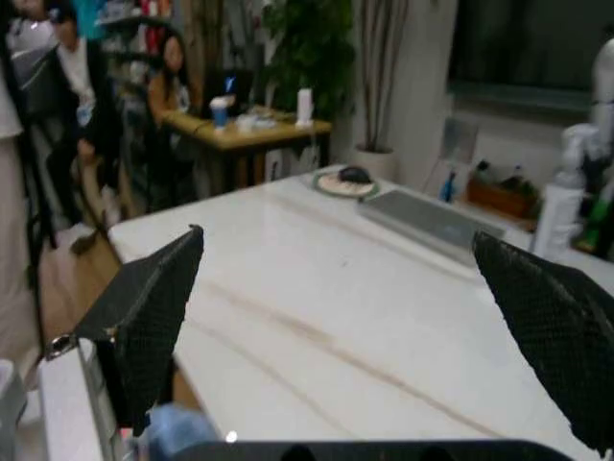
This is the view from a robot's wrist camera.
depth of the point at column 536, row 149 - 2.0 m
the point at column 417, row 380 camera range - 0.4 m
range the point at column 153, row 103 to the point at column 336, row 94 - 1.6 m
lens-to-point at column 345, row 123 distance - 3.2 m
the point at column 153, row 103 range from camera - 2.3 m
the point at column 177, row 72 z-depth - 2.4 m
range to the point at column 336, row 94 - 2.9 m
the point at column 509, row 370 depth from viewpoint - 0.4 m
